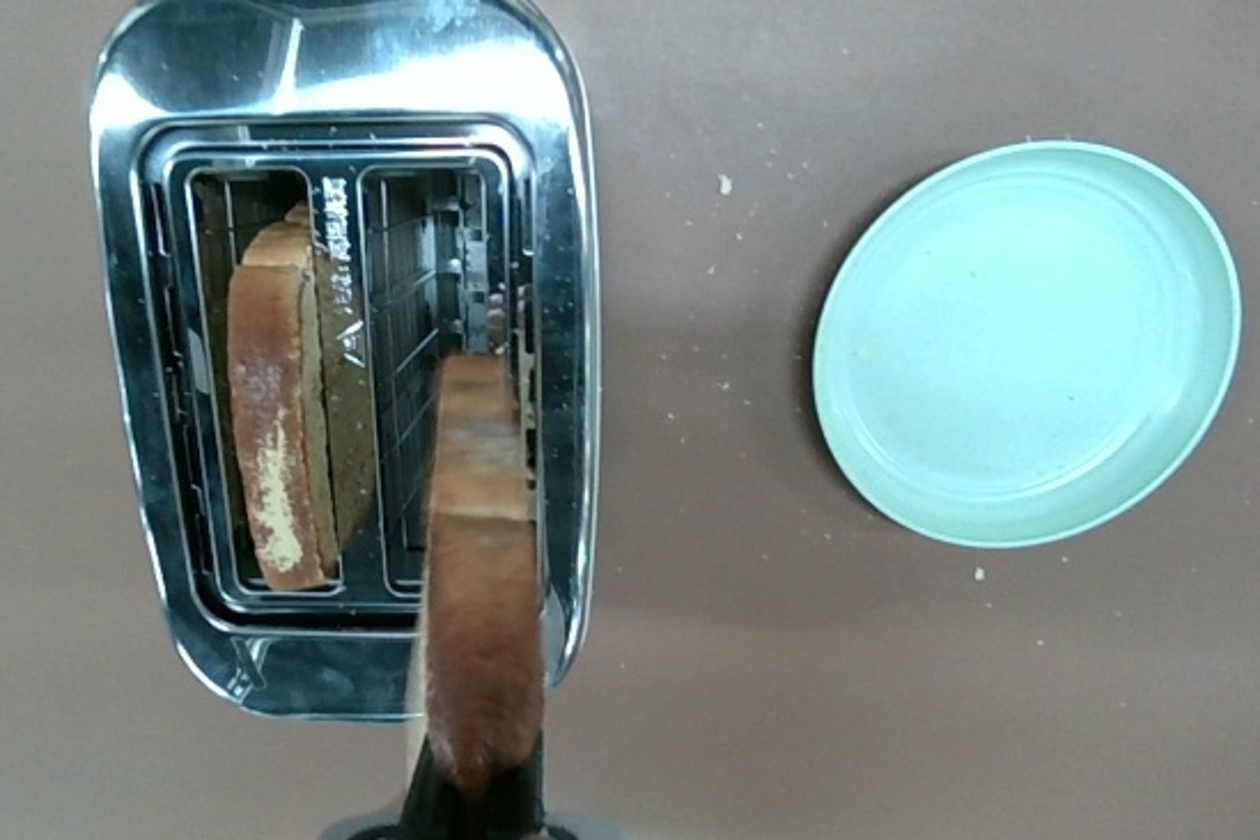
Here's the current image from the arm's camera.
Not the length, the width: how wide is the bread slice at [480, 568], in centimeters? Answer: 1.8cm
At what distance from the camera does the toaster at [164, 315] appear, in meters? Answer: 0.276m
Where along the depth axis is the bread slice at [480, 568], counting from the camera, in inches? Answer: 5.6in
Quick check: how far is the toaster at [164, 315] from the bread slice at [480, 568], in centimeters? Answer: 18.2cm
